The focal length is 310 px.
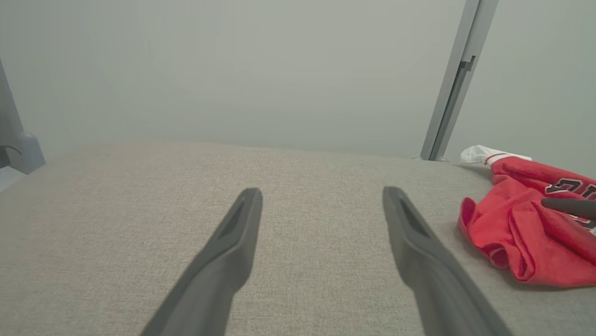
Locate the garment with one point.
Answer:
(526, 235)

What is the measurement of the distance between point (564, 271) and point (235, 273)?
298 mm

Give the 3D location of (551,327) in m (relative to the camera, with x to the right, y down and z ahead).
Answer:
(0.190, 0.121, 0.215)

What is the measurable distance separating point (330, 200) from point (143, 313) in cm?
19.7

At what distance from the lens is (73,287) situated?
0.777 feet

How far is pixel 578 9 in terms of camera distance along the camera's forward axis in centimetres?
58.7

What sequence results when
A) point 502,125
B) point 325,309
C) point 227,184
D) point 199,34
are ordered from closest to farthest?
point 325,309
point 227,184
point 199,34
point 502,125

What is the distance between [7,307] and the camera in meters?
0.22

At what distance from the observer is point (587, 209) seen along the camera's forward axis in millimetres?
274

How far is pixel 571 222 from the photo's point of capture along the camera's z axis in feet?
0.97

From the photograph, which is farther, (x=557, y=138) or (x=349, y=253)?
(x=557, y=138)

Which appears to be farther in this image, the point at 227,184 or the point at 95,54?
the point at 95,54

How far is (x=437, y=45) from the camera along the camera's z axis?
0.64 meters

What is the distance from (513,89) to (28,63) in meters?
1.10

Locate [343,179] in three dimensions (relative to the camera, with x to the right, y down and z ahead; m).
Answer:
(0.058, 0.015, 0.389)

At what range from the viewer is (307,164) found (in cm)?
42.4

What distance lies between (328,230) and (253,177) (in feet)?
0.42

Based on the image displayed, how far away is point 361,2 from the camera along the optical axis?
1.985ft
